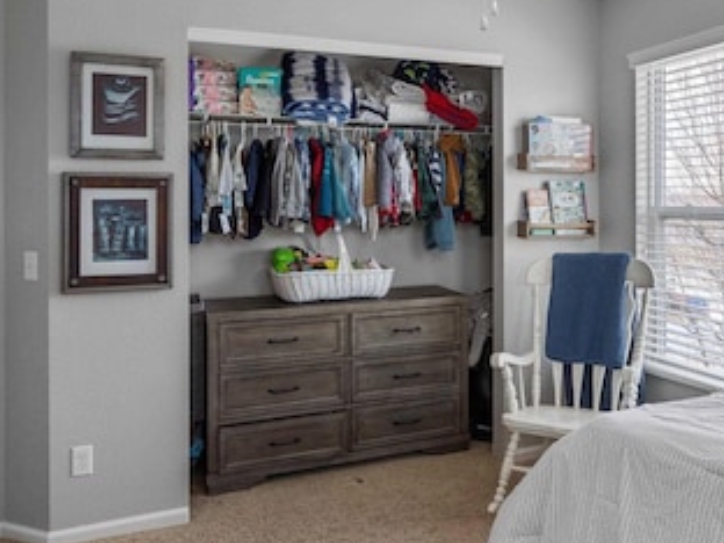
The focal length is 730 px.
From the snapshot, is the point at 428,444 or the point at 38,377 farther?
the point at 428,444

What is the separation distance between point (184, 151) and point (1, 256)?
0.83 meters

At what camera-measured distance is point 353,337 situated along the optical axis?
12.1ft

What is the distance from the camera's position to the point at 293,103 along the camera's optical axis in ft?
11.7

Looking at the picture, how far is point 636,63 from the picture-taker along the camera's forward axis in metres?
3.38

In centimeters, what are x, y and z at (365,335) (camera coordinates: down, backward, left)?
(31, -370, -3)

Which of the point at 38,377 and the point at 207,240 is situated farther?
the point at 207,240

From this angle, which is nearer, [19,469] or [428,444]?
[19,469]

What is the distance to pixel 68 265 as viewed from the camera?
9.91 feet

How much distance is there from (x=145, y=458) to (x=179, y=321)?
1.86 ft

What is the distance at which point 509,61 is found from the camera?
3.57 metres

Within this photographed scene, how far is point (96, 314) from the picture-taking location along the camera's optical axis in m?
3.10

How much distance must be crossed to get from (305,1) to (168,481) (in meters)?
2.16

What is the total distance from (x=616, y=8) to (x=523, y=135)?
0.82 metres

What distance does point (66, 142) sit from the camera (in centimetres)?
300

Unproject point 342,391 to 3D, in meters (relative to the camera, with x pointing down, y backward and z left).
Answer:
(0.57, -3.68, 0.08)

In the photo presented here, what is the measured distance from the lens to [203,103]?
348cm

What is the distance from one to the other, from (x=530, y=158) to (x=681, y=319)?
3.42 ft

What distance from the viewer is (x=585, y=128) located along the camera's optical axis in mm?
3625

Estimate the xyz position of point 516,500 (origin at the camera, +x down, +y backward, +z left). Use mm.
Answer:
(670, -2203, -465)

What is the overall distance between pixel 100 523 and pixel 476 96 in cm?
268
